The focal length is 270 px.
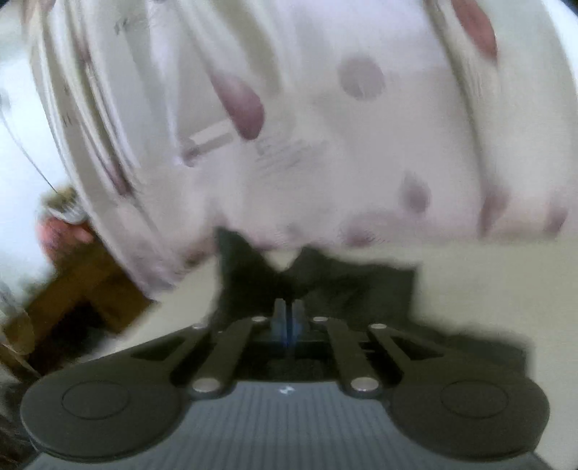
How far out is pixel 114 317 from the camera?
3.393 ft

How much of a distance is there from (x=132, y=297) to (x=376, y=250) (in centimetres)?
108.0

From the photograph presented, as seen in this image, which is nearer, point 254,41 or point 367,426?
point 367,426

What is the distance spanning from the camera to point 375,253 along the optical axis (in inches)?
20.35

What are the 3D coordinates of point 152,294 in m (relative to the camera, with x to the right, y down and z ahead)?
(-0.614, 0.227, 1.124)

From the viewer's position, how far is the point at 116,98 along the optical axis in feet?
1.767

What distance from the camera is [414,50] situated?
290 mm

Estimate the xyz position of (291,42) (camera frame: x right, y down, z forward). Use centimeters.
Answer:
(0.9, -33.7, 35.5)

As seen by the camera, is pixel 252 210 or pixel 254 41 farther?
pixel 252 210

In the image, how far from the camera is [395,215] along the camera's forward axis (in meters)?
0.482

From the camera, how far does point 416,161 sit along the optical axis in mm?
402

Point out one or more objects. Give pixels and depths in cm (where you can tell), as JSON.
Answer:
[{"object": "curtain", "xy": [324, 127], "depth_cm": 43.1}, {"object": "black garment", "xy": [324, 286]}]

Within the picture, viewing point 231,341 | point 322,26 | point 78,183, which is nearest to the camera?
point 231,341

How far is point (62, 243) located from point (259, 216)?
0.961 metres

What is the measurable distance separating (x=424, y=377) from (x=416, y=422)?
0.052 feet

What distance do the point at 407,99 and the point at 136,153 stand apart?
0.656 metres

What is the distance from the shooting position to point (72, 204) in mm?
912

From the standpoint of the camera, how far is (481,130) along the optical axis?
0.978 feet
